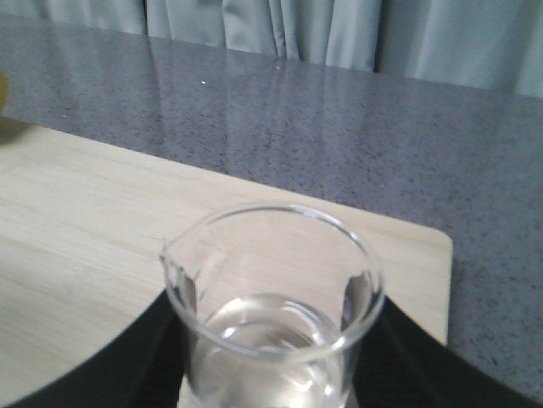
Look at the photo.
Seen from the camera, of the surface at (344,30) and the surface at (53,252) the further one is the surface at (344,30).
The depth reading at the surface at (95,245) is 19.2 cm.
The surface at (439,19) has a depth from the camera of 44.8 cm.
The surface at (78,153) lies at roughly 26.2 cm from the camera.
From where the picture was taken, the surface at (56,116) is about 35.3 cm away.
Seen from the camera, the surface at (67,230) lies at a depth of 20.0 cm.
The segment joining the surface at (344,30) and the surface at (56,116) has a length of 33.0 cm.
